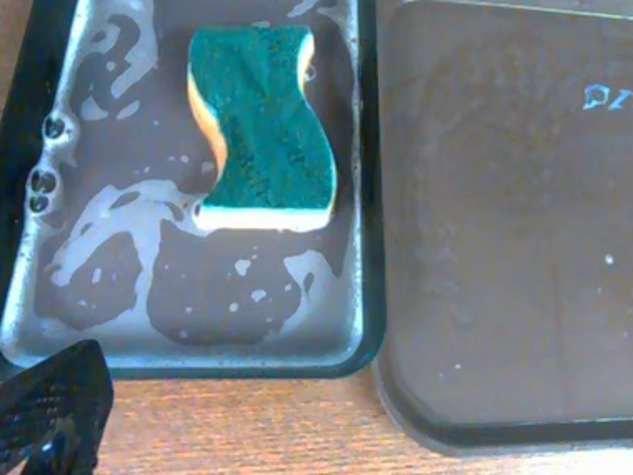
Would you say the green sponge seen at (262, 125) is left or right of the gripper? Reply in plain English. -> With respect to the fingers, the green sponge seen at (262, 125) is located on the left.
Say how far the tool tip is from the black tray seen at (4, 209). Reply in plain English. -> The distance from the fingertips to the black tray seen at (4, 209) is 249 mm.
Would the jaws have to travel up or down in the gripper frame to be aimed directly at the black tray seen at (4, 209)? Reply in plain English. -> For pointing at the black tray seen at (4, 209), the required vertical shift in the end effector's frame is down.
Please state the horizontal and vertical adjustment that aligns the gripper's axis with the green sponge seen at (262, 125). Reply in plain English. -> Aligning the claw with the green sponge seen at (262, 125) in the gripper frame takes 63 mm to the left and 32 mm down.
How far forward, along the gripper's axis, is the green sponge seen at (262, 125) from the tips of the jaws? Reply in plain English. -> The approach depth from the fingertips to the green sponge seen at (262, 125) is about 204 mm.
